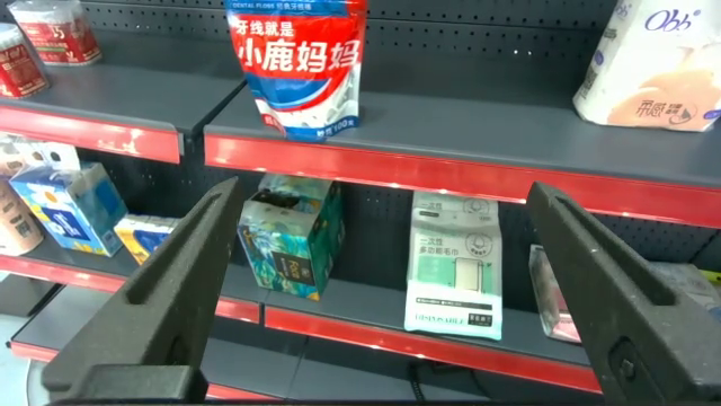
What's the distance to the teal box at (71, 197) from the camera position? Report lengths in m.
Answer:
About 0.815 metres
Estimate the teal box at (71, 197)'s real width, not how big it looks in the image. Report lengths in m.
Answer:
About 0.246 metres
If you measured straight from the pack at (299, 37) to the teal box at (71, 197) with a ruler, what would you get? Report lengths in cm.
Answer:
About 73.7 centimetres
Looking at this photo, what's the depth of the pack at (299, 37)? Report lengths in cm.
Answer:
About 38.1 centimetres
